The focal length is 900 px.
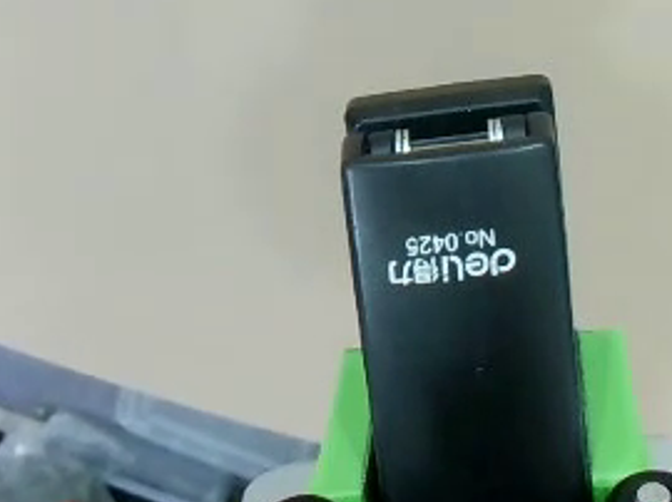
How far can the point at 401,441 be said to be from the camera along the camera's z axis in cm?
11.3

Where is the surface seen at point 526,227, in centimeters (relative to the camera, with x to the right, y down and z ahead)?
(2.3, -0.3, 10.8)

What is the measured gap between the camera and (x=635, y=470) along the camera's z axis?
0.367 feet

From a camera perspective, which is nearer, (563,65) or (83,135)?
(563,65)

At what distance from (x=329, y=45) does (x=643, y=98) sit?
129 millimetres

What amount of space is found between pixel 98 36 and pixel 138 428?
1.346m

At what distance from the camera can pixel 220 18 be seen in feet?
1.171

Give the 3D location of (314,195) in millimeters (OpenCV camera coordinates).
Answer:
(-9, -24, 386)

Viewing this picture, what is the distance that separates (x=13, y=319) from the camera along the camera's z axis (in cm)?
44.0

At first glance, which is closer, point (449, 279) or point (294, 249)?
point (449, 279)

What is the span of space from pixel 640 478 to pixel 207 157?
30.1 cm

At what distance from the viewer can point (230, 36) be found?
360mm

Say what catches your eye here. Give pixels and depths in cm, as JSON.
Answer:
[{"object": "black stapler", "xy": [466, 411], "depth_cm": 11.1}]

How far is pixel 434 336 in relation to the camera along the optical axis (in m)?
0.111

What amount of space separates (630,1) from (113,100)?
22.0cm

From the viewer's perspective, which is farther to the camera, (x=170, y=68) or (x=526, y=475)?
(x=170, y=68)

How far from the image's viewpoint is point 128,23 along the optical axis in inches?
14.30

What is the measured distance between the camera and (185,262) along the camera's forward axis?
0.410 metres
